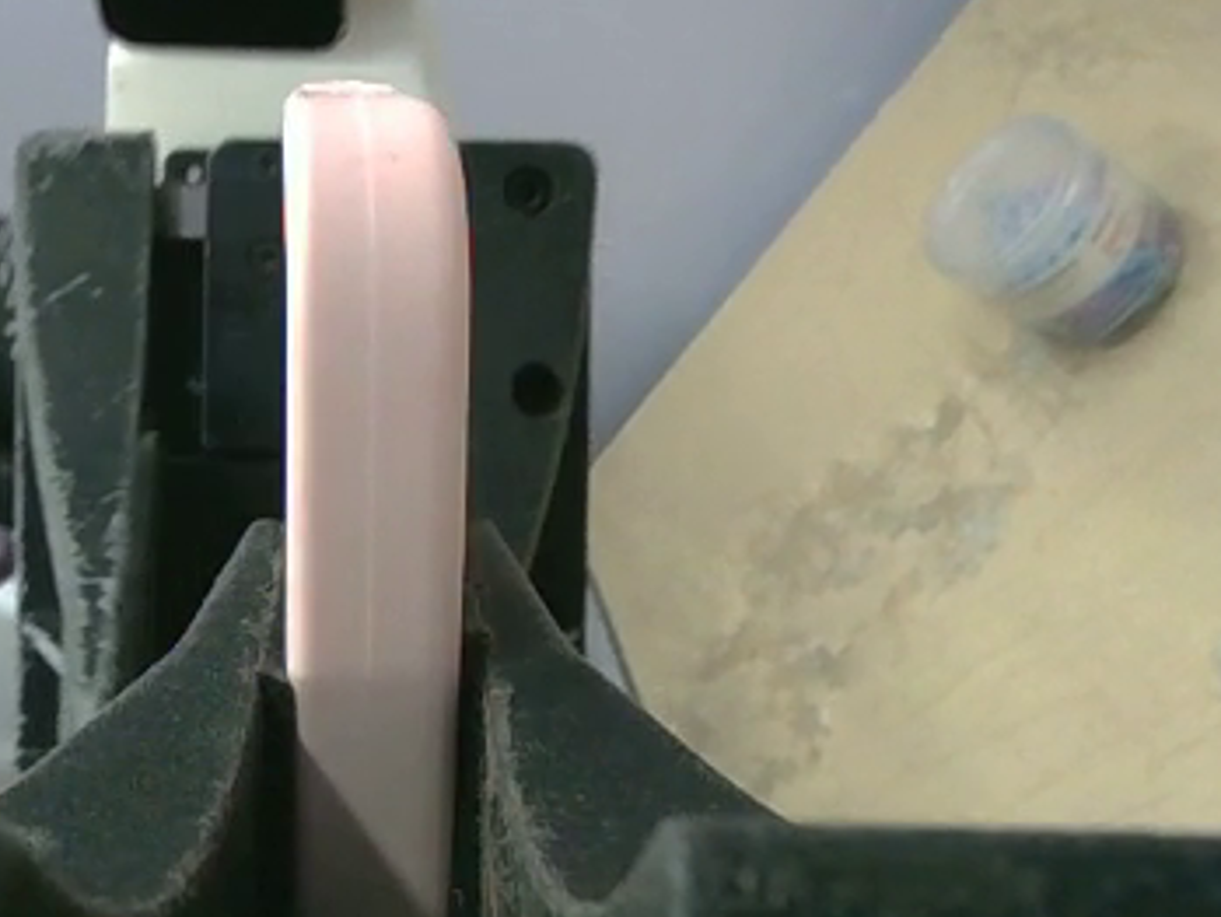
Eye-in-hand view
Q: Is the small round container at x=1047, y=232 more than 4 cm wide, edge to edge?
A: yep
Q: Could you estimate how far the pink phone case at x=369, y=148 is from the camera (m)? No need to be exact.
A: roughly 0.10 m
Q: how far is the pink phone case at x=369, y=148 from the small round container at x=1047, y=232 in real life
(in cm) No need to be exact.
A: roughly 41 cm
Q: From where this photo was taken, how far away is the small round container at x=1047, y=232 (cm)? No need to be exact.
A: roughly 45 cm
